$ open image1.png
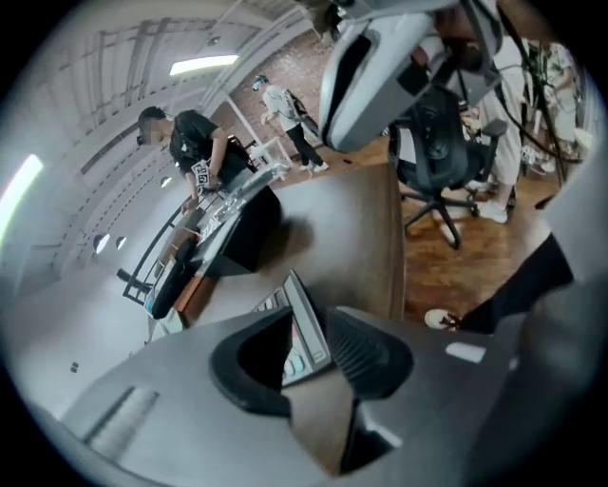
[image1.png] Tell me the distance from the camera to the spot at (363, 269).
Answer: 18.5cm
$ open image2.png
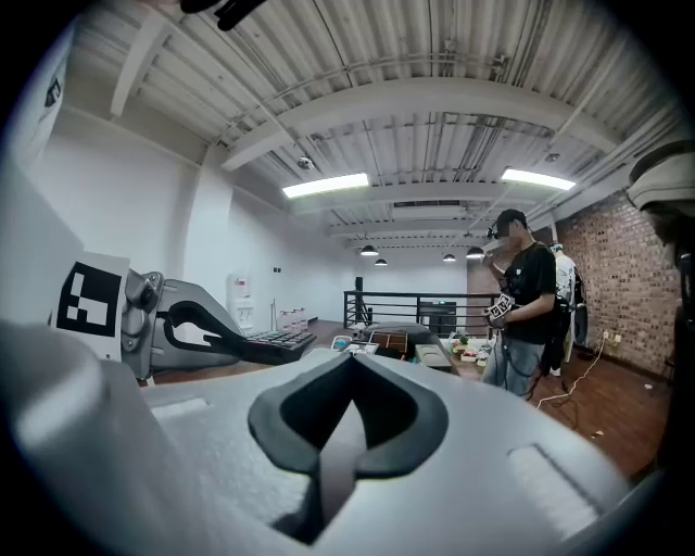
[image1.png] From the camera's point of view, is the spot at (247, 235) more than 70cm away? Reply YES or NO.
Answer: NO
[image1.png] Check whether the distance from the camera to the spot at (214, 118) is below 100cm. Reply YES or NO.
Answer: NO
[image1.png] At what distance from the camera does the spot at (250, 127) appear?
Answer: 294.4cm
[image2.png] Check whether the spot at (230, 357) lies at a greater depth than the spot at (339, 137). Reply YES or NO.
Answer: NO
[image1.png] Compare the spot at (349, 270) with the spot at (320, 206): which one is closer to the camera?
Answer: the spot at (349, 270)
